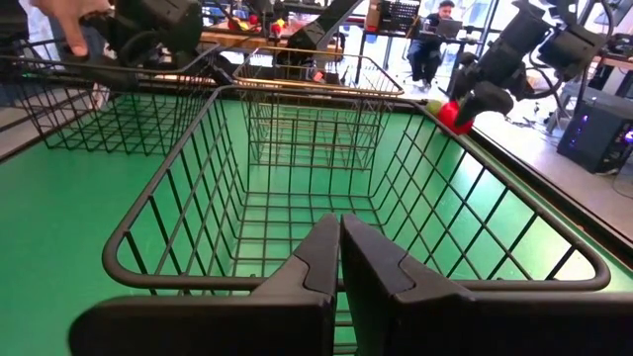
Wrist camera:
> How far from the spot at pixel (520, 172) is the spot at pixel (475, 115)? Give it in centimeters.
12
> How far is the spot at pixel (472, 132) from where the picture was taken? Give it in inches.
27
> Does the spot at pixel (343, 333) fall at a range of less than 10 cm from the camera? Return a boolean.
false
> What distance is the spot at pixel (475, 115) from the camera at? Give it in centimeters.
57
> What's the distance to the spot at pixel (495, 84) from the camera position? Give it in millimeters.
566
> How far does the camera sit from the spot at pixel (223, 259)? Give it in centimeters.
29
